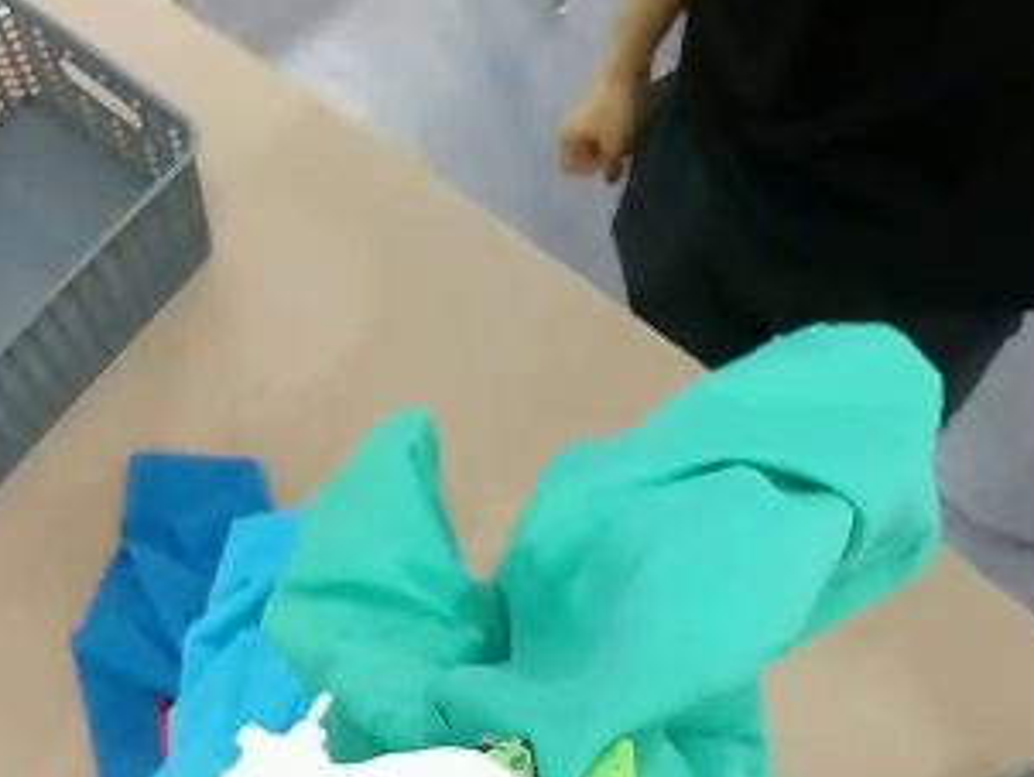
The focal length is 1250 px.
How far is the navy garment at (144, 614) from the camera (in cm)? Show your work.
True size: about 18.5 cm
Edge pixels: (92, 740), (211, 456)
Apparent size = sqrt((211 - 92)^2 + (740 - 456)^2) = 308 px
Depth = focal length * true size / apparent size = 1250 * 18.5 / 308 = 75.1 cm
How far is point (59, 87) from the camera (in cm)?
73.9
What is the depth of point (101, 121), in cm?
73.8
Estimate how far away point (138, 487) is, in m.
0.72
